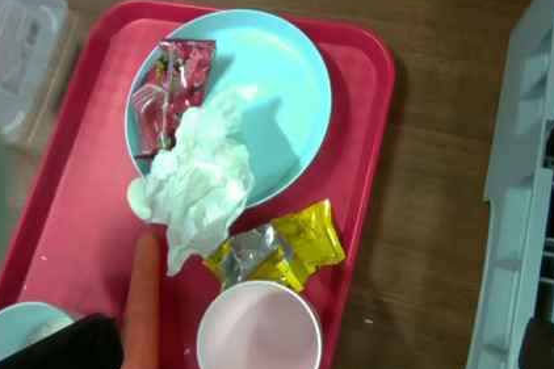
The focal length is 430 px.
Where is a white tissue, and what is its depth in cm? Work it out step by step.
Location: (191, 195)
Edges: (171, 149), (244, 205)
Size in pixels = √((244 - 171)² + (205 - 149)²) = 92 px
Physical size ≈ 7.0 cm
Depth = focal length × physical size / size in pixels = 430 × 7.0 / 92 = 32.7 cm
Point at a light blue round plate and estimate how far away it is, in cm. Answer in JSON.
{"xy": [269, 58], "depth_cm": 38.3}
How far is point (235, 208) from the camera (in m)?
0.326
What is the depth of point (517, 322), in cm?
22.0
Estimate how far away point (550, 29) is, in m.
0.261
